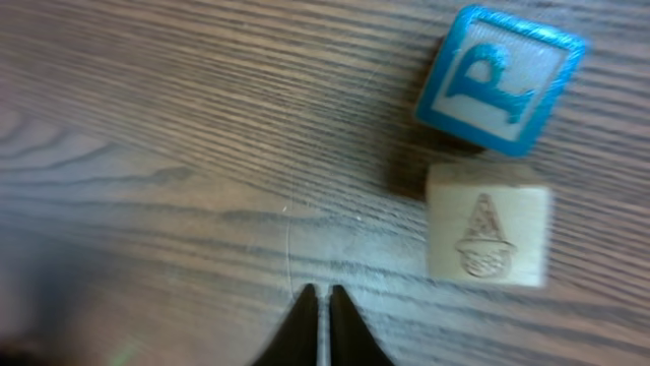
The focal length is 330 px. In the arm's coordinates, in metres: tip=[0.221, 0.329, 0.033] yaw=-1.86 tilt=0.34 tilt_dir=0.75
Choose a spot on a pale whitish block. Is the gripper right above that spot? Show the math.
Pale whitish block: pixel (489, 198)
Going straight down, the gripper lands at: (353, 240)
Offset right in the image ≈ 0.043 m
Offset up in the image ≈ 0.032 m
Image right, in the arm's axes = (cos(yaw), sin(yaw)) = (cos(-1.86), sin(-1.86)) = (-0.285, -0.958)
Image up, in the arm's axes = (-sin(yaw), cos(yaw)) = (0.958, -0.285)
Move = offset right · image right + offset up · image up = 0.043 · (-0.285, -0.958) + 0.032 · (0.958, -0.285) = (0.018, -0.050) m
New position = tip + move = (0.221, 0.329) + (0.018, -0.050) = (0.239, 0.279) m
Length of the move = √(0.018² + (-0.050)²) = 0.053 m
Lined up (within 0.02 m)? 0.053 ≥ 0.02, so no
